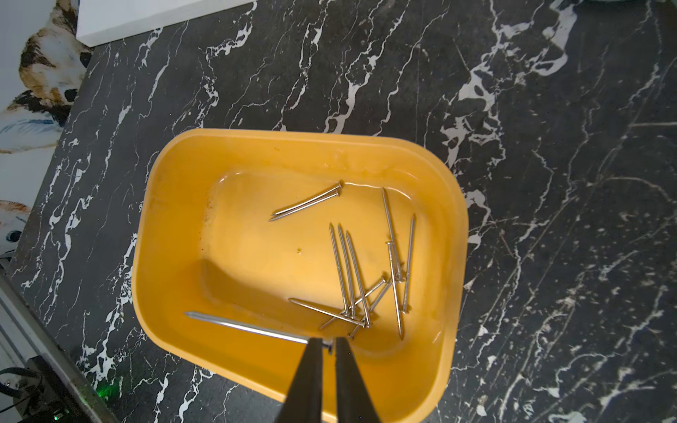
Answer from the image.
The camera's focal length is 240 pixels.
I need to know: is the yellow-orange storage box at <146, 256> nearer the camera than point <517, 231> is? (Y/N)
N

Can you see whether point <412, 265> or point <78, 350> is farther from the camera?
point <78, 350>

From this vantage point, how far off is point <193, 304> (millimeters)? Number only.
238

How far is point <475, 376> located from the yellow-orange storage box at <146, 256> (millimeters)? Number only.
286

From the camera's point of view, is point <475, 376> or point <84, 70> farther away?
point <84, 70>

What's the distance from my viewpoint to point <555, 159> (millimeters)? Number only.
176

